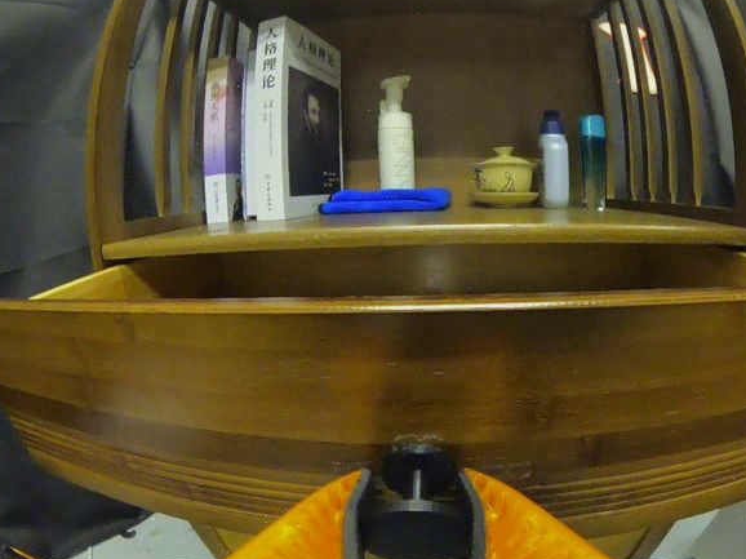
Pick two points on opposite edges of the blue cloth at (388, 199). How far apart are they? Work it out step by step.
Physical size ≈ 14.0 cm
Endpoints: (325, 202), (449, 198)
Size in pixels = √((449 − 325)² + (202 − 198)²) = 124 px
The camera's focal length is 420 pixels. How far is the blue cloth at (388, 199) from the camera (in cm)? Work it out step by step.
Depth = focal length × physical size / size in pixels = 420 × 14.0 / 124 = 47.4 cm
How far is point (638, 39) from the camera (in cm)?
36.1
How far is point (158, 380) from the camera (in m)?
0.155
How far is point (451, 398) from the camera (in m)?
0.149
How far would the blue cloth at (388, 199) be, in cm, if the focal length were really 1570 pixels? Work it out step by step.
Depth = focal length × physical size / size in pixels = 1570 × 14.0 / 124 = 177.3 cm
